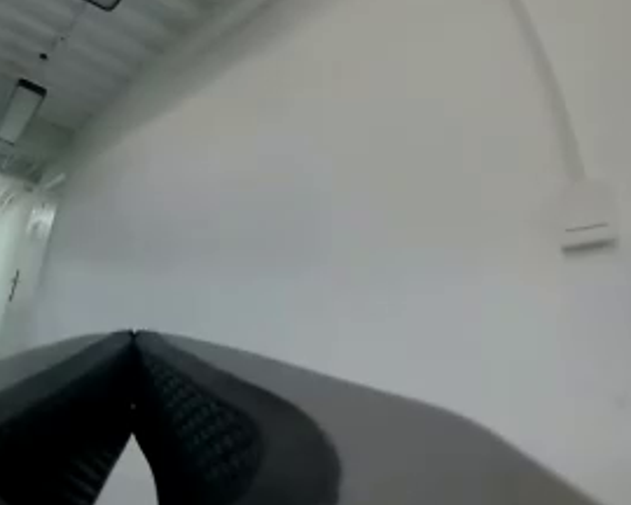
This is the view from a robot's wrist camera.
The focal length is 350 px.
What depth would a depth sensor at the camera report for the spot at pixel (244,183)? Roughly is fine.
roughly 1.09 meters
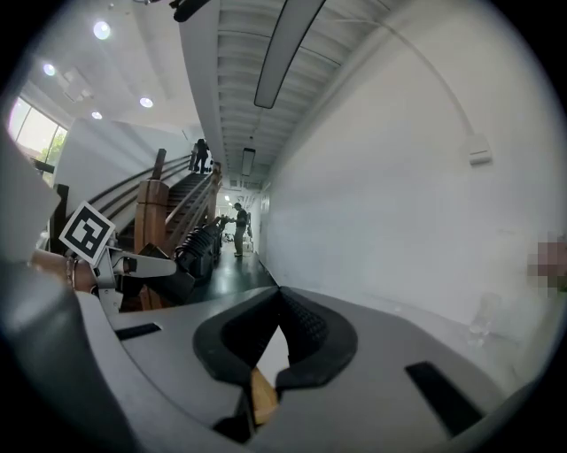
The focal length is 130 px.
What depth would a depth sensor at the camera report for the spot at pixel (171,201)? Roughly is fine.
roughly 2.54 meters
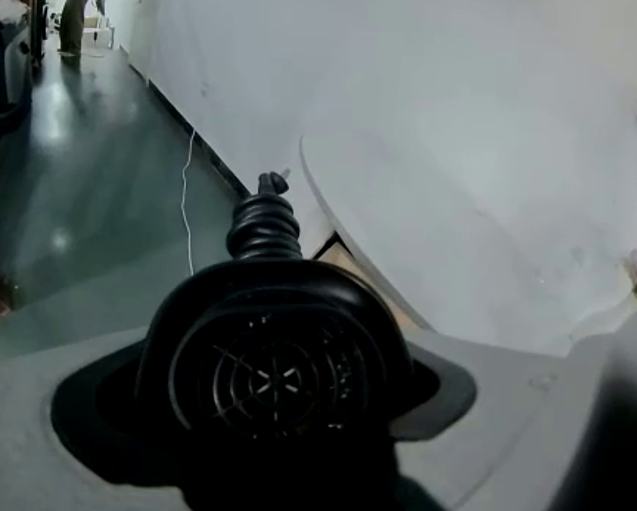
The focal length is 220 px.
What depth would a depth sensor at the camera report for the spot at pixel (391,121)? Roughly is fine.
roughly 0.64 meters
